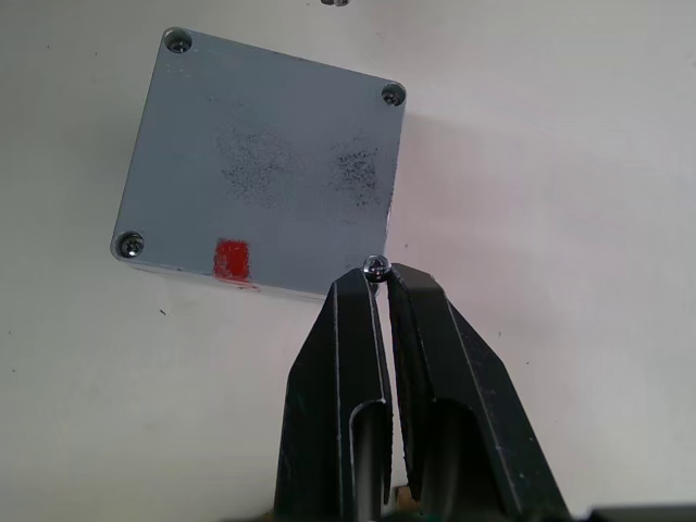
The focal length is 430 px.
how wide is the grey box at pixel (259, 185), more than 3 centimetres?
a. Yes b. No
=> a. Yes
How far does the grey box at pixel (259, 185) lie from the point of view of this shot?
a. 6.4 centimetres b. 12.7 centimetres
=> b. 12.7 centimetres
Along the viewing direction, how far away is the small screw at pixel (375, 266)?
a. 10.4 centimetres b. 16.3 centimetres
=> a. 10.4 centimetres
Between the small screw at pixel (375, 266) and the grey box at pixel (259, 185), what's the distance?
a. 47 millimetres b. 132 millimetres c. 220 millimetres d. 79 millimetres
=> a. 47 millimetres
